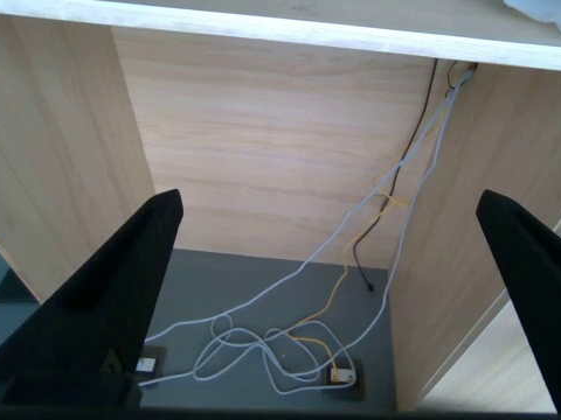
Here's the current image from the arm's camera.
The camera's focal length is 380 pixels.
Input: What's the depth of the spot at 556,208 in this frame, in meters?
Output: 0.492 meters
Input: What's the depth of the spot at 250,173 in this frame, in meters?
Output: 1.110 meters
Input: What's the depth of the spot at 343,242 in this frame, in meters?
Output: 1.262 meters
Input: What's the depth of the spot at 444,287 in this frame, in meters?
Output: 0.825 meters
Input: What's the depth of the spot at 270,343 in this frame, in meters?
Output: 1.176 meters
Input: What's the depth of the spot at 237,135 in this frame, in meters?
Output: 1.025 meters
